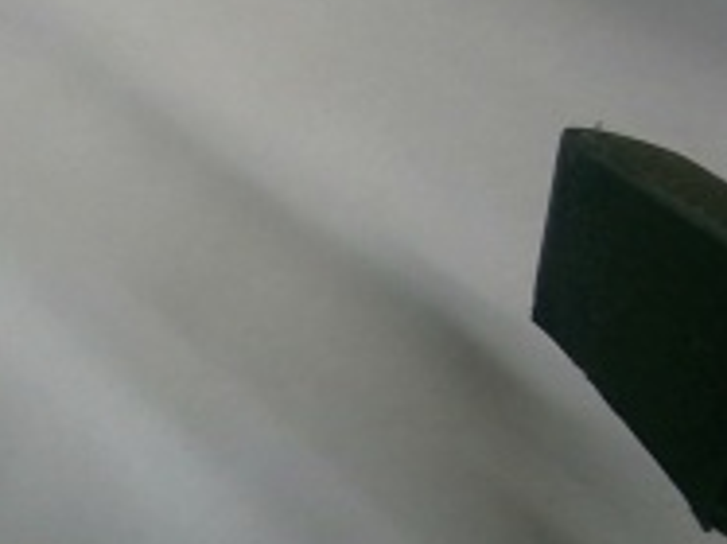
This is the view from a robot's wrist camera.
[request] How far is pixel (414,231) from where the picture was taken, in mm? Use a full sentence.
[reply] The z-distance from the camera to pixel (414,231) is 135 millimeters.
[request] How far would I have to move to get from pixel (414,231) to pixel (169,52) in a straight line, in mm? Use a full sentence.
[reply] The 3D distance between pixel (414,231) and pixel (169,52) comes to 57 millimeters.
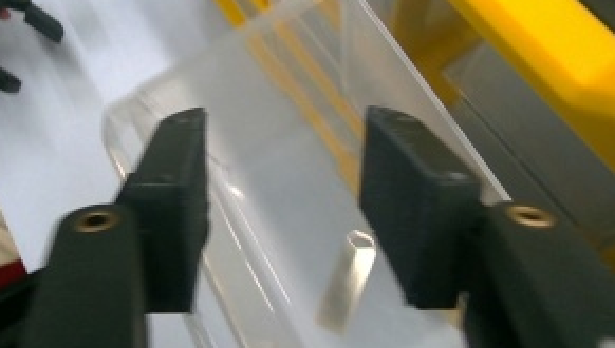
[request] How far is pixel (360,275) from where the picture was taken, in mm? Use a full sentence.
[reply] The z-distance from the camera to pixel (360,275) is 387 millimeters.
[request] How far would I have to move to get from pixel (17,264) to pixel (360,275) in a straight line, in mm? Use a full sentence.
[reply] The 3D distance between pixel (17,264) and pixel (360,275) comes to 329 millimeters.
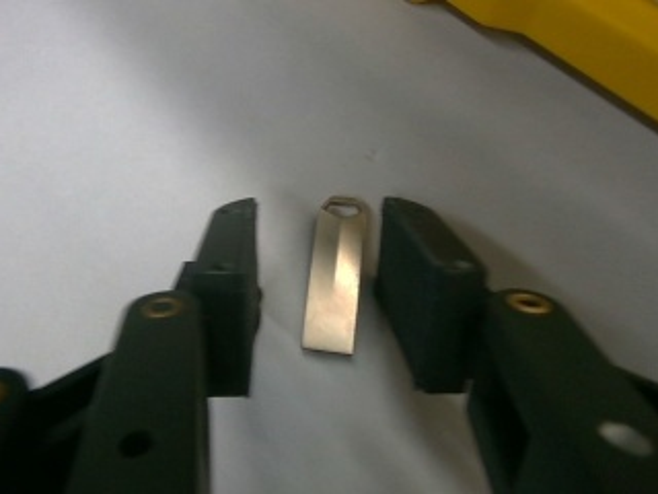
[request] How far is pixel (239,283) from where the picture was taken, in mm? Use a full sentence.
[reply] The z-distance from the camera to pixel (239,283) is 72 millimeters.
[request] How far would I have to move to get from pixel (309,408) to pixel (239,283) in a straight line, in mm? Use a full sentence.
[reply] The 3D distance between pixel (309,408) and pixel (239,283) comes to 43 millimeters.
